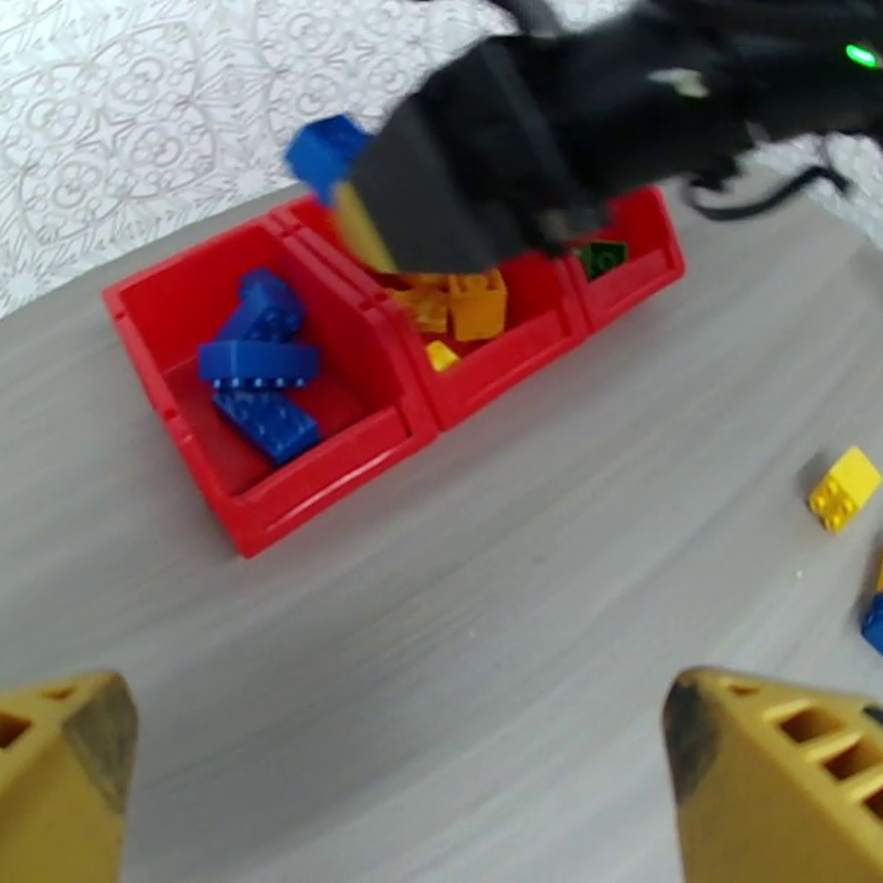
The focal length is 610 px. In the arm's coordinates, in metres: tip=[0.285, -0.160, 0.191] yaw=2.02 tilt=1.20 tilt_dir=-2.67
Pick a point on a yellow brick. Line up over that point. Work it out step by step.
Yellow brick: pixel (853, 479)
Going straight down, the gripper lands at: (403, 807)
Offset right in the picture ≈ 0.275 m
Offset up in the picture ≈ 0.135 m
Picture right, in the arm's axes = (cos(yaw), sin(yaw)) = (cos(2.02), sin(2.02)) = (-0.434, 0.901)
Picture up, in the arm's axes = (-sin(yaw), cos(yaw)) = (-0.901, -0.434)
Move = offset right × picture right + offset up × picture up = 0.275 × (-0.434, 0.901) + 0.135 × (-0.901, -0.434) = (-0.241, 0.189) m
New position = tip + move = (0.285, -0.160) + (-0.241, 0.189) = (0.044, 0.029) m
Length of the move = √((-0.241)² + 0.189²) = 0.306 m
Lined up before moving (within 0.02 m)? 0.306 ≥ 0.02, so no
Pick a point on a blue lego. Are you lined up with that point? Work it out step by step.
Blue lego: pixel (324, 148)
Going straight down, the gripper lands at: (403, 807)
Offset right in the picture ≈ -0.025 m
Offset up in the picture ≈ 0.193 m
Picture right, in the arm's axes = (cos(yaw), sin(yaw)) = (cos(2.02), sin(2.02)) = (-0.434, 0.901)
Picture up, in the arm's axes = (-sin(yaw), cos(yaw)) = (-0.901, -0.434)
Move = offset right × picture right + offset up × picture up = -0.025 × (-0.434, 0.901) + 0.193 × (-0.901, -0.434) = (-0.163, -0.106) m
New position = tip + move = (0.285, -0.160) + (-0.163, -0.106) = (0.122, -0.266) m
Length of the move = √((-0.163)² + (-0.106)²) = 0.194 m
Lined up (within 0.02 m)? 0.194 ≥ 0.02, so no
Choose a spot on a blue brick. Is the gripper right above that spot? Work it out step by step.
Blue brick: pixel (267, 418)
Going straight down, the gripper lands at: (403, 807)
Offset right in the picture ≈ -0.073 m
Offset up in the picture ≈ 0.203 m
Picture right, in the arm's axes = (cos(yaw), sin(yaw)) = (cos(2.02), sin(2.02)) = (-0.434, 0.901)
Picture up, in the arm's axes = (-sin(yaw), cos(yaw)) = (-0.901, -0.434)
Move = offset right × picture right + offset up × picture up = -0.073 × (-0.434, 0.901) + 0.203 × (-0.901, -0.434) = (-0.151, -0.154) m
New position = tip + move = (0.285, -0.160) + (-0.151, -0.154) = (0.134, -0.314) m
Length of the move = √((-0.151)² + (-0.154)²) = 0.216 m
Lined up (within 0.02 m)? 0.216 ≥ 0.02, so no
